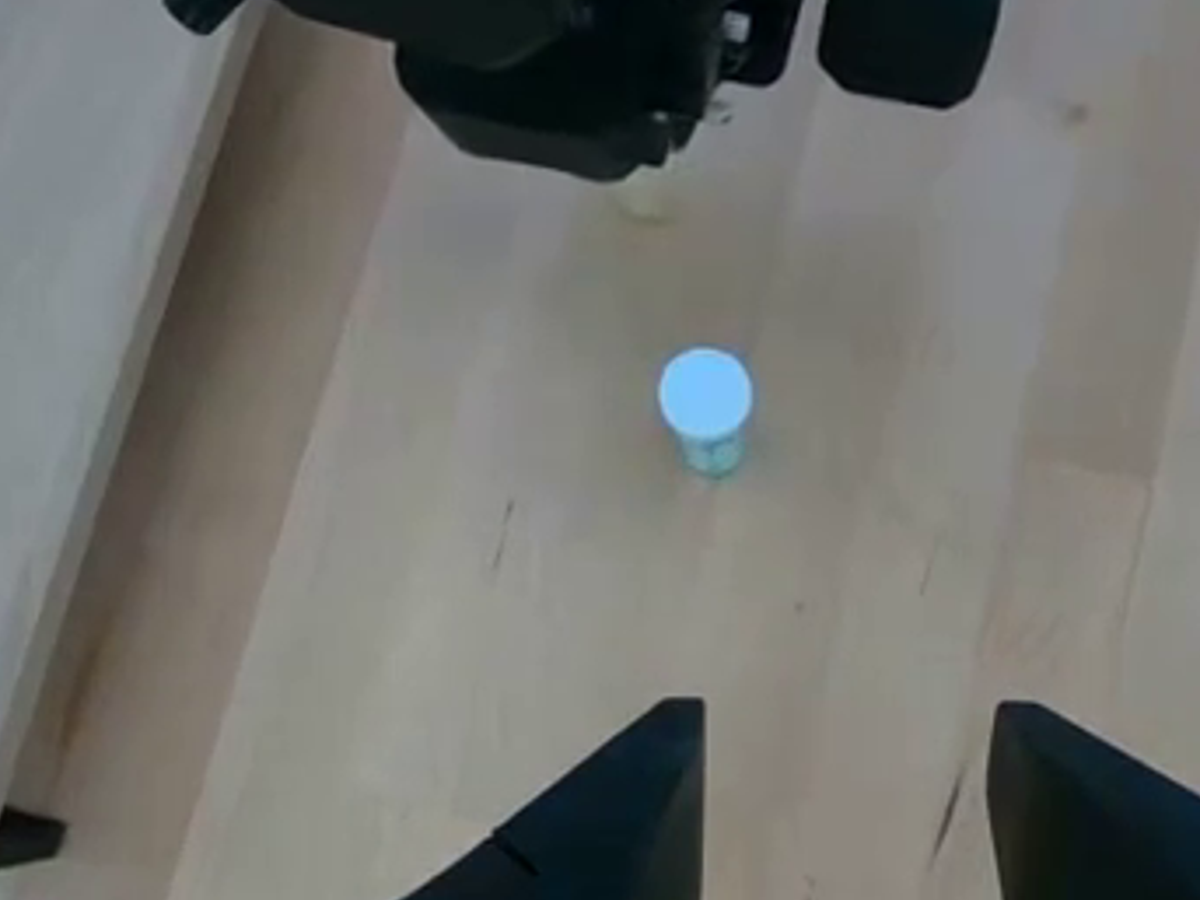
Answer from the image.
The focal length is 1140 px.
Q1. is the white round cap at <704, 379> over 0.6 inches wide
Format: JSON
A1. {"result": true}

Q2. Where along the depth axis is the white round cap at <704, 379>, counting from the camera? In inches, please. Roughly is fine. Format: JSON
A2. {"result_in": 13}

